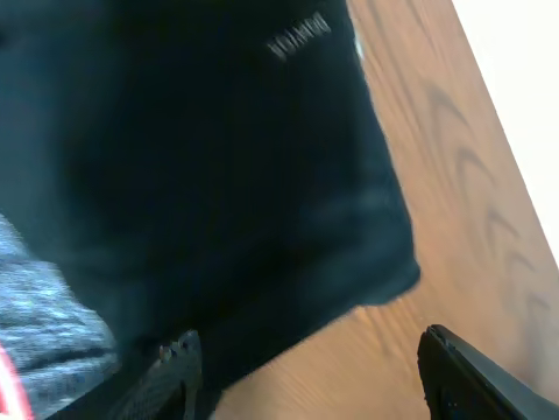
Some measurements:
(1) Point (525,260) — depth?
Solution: approximately 22.6 in
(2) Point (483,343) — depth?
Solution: approximately 20.9 in
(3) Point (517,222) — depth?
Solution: approximately 21.7 in
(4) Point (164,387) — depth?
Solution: approximately 3.0 in
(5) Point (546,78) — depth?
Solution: approximately 16.1 in
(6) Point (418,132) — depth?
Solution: approximately 16.5 in
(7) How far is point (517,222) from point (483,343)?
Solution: approximately 7.5 in
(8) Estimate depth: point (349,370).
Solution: approximately 15.7 in
